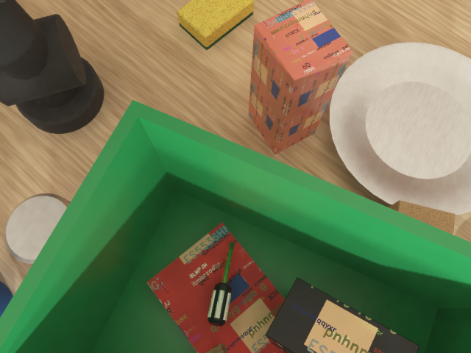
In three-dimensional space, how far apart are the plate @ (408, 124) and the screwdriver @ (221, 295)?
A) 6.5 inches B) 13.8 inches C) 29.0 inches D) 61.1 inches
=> B
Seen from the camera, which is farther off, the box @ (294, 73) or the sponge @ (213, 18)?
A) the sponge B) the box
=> A
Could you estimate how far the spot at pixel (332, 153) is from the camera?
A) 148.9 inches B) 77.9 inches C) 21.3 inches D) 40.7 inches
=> C
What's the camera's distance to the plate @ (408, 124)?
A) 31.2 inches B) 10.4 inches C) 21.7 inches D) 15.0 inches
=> C
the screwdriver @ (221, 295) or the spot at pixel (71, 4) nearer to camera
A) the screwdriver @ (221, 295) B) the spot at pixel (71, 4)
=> A
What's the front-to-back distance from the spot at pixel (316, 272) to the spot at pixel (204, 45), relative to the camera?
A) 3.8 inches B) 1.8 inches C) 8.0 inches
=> A
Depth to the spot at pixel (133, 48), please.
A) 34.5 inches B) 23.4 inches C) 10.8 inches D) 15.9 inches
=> B
